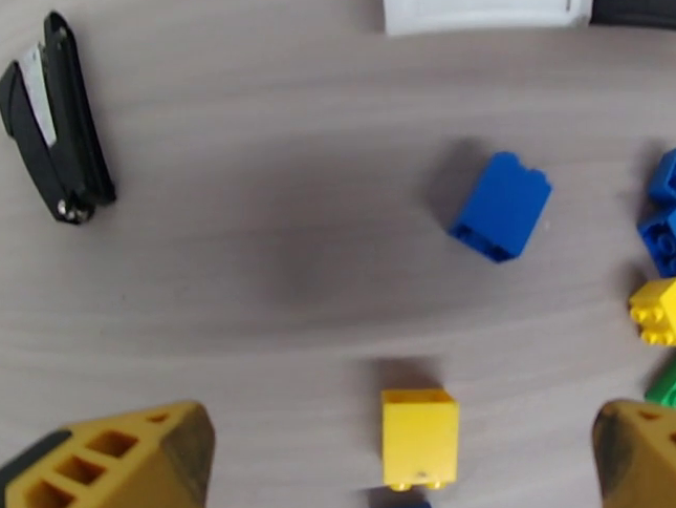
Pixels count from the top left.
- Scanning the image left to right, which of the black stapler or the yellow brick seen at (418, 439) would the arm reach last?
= the yellow brick
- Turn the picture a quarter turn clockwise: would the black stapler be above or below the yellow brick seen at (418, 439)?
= above
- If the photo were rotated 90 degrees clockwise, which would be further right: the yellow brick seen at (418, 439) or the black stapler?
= the black stapler
